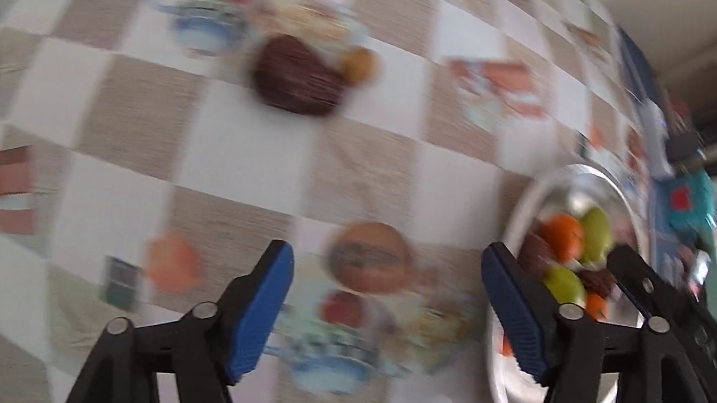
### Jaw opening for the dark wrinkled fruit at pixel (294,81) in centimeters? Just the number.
3.3

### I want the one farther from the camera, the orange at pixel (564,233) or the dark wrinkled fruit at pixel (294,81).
orange

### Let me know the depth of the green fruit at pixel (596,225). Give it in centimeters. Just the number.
22.1

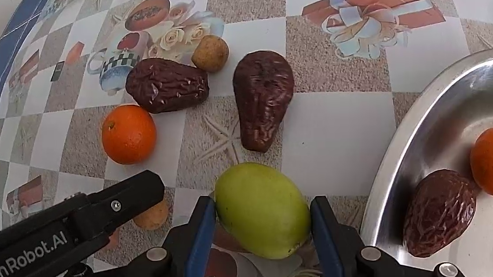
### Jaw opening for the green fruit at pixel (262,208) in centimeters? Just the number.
4.7

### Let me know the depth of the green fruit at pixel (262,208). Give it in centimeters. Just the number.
10.9

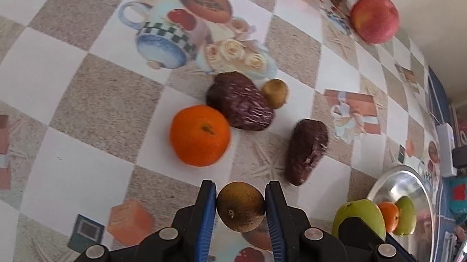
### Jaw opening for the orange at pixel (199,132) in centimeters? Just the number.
3.7

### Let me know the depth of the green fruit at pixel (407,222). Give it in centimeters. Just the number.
22.0

